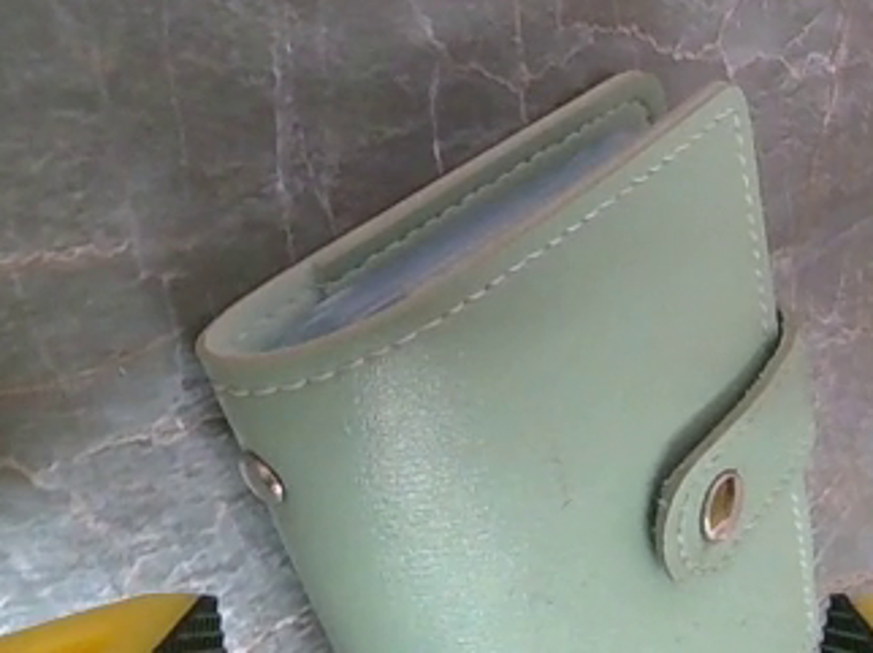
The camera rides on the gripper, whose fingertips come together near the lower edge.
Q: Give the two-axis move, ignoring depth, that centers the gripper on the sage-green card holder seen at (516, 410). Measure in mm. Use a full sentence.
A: Move 1 millimetre to the left and 4 millimetres up to align with the sage-green card holder seen at (516, 410).
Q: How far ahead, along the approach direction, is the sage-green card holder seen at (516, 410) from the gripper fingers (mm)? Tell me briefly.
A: 30 millimetres from the fingertips.
